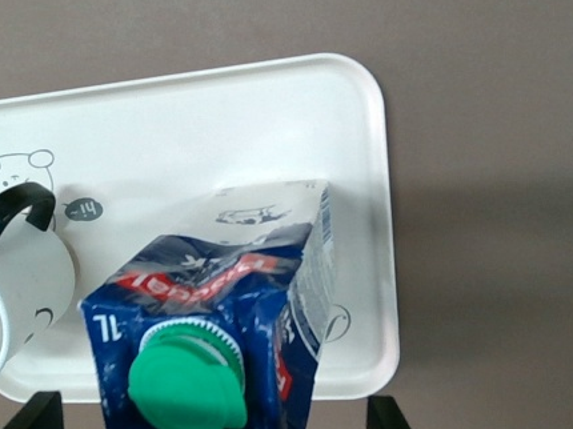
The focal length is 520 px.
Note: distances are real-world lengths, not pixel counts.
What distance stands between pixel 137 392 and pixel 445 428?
0.897 ft

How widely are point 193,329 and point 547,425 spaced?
298 millimetres

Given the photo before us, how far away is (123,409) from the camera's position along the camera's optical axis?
15.1cm

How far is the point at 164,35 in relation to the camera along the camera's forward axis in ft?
1.02

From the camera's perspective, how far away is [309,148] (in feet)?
1.03

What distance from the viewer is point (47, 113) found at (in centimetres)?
32.6

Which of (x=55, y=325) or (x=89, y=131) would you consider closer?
(x=89, y=131)

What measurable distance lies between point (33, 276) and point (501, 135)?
28.7 cm

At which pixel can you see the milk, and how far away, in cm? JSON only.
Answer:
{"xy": [211, 352], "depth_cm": 13.6}

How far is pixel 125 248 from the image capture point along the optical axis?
34.2cm

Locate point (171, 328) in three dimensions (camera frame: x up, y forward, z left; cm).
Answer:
(-3.2, 14.5, 3.3)

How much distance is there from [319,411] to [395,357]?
0.07m

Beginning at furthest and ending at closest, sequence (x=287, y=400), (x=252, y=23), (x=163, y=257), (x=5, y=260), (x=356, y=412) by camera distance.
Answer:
1. (x=356, y=412)
2. (x=252, y=23)
3. (x=5, y=260)
4. (x=163, y=257)
5. (x=287, y=400)

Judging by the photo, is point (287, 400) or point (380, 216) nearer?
point (287, 400)

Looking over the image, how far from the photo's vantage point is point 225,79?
1.020ft

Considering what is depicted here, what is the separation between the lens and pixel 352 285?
0.33 m

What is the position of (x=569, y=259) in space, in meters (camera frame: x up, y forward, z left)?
(-0.027, 0.317, -0.169)

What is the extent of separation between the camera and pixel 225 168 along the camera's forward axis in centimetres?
32.3
